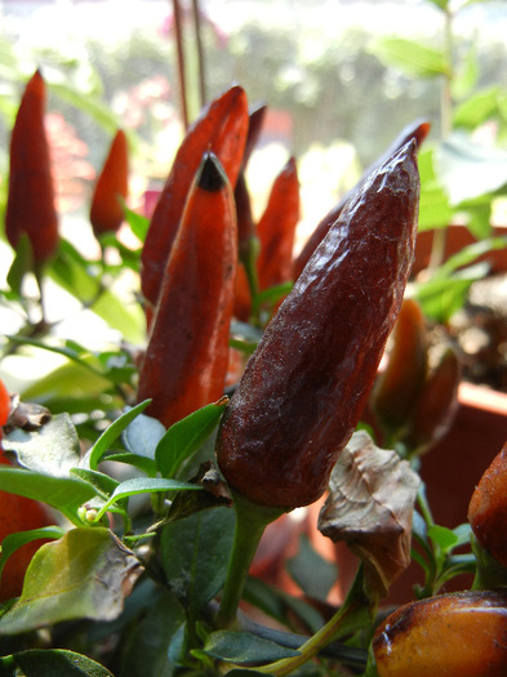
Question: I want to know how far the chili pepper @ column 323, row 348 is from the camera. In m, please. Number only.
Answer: 0.104

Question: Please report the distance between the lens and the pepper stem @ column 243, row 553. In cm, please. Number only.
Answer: 11.7

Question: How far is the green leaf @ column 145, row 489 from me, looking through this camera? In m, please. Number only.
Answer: 0.101

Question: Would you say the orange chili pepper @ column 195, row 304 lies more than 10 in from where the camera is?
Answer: No.

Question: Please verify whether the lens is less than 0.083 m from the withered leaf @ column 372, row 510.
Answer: No.

